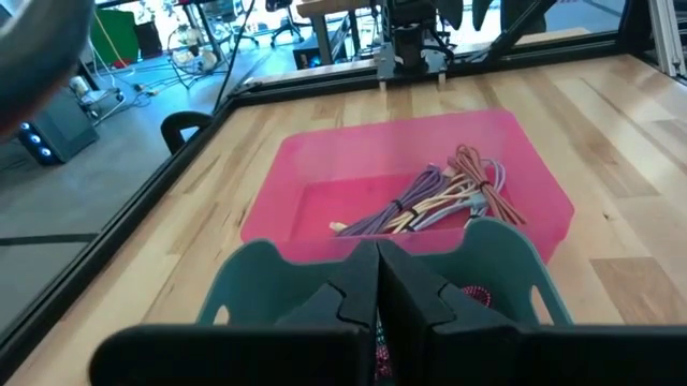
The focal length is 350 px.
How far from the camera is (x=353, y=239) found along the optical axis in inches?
10.57

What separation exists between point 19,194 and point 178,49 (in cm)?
272.9

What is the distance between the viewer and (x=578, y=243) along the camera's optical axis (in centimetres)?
30.4

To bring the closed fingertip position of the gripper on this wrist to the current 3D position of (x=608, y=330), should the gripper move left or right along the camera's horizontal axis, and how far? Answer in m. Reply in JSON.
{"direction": "right", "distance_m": 0.017}

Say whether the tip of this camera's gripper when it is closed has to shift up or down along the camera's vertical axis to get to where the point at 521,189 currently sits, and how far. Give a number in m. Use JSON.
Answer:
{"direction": "up", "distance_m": 0.027}

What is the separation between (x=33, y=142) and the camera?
3.066m

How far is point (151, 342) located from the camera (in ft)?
0.116

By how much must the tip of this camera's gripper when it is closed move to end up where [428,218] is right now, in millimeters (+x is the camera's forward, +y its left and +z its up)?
(244, -74, -3)

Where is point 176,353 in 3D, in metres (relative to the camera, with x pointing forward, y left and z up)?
(0.036, 0.018, -0.016)

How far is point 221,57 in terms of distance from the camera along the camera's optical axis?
4.615m

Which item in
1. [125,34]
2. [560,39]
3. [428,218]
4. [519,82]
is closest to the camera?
[428,218]

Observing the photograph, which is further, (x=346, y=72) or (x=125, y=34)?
(x=125, y=34)

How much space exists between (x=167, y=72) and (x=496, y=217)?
5.401 meters

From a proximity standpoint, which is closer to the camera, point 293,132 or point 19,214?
point 293,132

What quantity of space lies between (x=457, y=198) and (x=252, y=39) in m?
5.046

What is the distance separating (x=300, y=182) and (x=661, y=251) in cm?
36.2

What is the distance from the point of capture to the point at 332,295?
0.069 m

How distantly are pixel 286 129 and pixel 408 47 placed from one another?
269 mm

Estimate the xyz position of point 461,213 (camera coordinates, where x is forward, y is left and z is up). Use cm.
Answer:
(35.8, -11.9, -1.7)

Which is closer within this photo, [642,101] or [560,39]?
[642,101]

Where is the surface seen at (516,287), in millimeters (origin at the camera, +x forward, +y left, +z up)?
(226, -112, -59)

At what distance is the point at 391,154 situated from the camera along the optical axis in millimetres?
432

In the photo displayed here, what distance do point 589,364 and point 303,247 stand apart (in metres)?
0.248

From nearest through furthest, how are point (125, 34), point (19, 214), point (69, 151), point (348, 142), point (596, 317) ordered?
point (596, 317)
point (348, 142)
point (19, 214)
point (69, 151)
point (125, 34)

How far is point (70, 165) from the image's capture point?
122.86 inches

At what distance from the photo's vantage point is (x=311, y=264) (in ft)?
0.905

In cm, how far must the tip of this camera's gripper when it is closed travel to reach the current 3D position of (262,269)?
18.3
